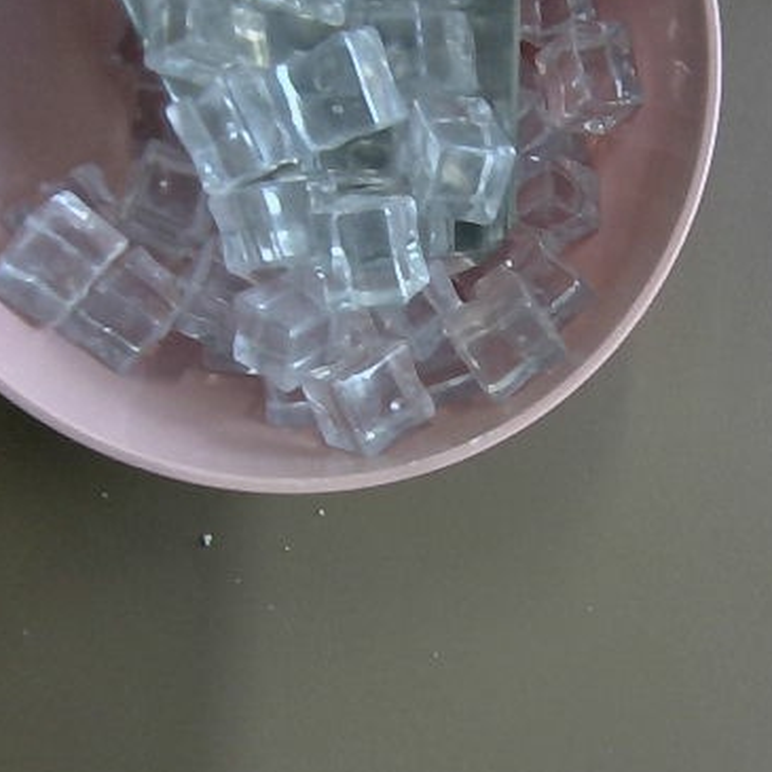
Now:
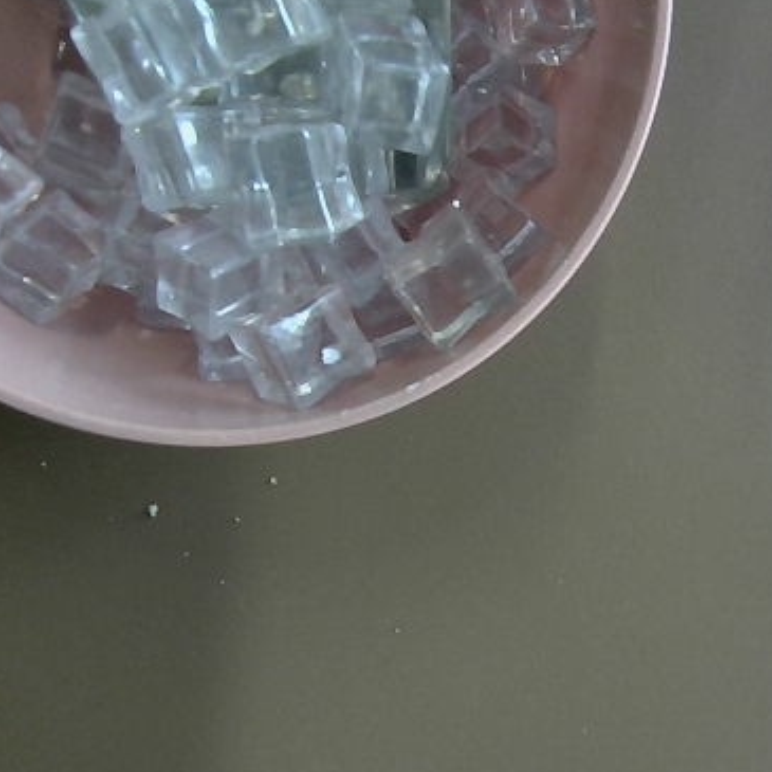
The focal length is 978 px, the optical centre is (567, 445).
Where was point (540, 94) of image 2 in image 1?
[585, 159]
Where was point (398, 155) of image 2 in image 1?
[461, 223]
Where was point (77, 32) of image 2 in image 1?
[172, 110]
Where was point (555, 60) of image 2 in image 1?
[600, 128]
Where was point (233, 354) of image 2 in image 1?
[300, 400]
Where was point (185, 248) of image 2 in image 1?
[262, 307]
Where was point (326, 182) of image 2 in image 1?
[400, 252]
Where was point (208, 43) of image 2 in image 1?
[294, 125]
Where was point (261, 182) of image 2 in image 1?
[337, 249]
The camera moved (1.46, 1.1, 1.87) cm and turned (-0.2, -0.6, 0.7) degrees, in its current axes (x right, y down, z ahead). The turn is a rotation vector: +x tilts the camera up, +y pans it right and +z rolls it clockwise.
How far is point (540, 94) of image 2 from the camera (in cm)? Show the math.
In image 1: (585, 159)
Lens distortion: small
Corrected for the turn = (585, 159) rotated by (0.2, 0.6, -0.7) degrees = (592, 155)
Shift in y = 155 − 94 = 61 px
Pixels from centre = 155 − 445 = -290 px
Depth = (focal length × move down − pixels from centre × move ahead) ÷ shift = (978 × 1.1 − (-290) × 1.87) ÷ 61 = (1075.8 − (-542.3)) ÷ 61 = 1618.1 ÷ 61 = 26.5 cm
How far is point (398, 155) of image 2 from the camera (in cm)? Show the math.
In image 1: (461, 223)
Lens distortion: small
Corrected for the turn = (461, 223) rotated by (0.2, 0.6, -0.7) degrees = (469, 221)
Shift in x = 469 − 398 = 71 px
Pixels from centre = 469 − 567 = -98 px
Depth = (focal length × move right − pixels from centre × move ahead) ÷ shift = (978 × 1.46 − (-98) × 1.87) ÷ 71 = (1427.88 − (-183.26)) ÷ 71 = 1611.14 ÷ 71 = 22.7 cm
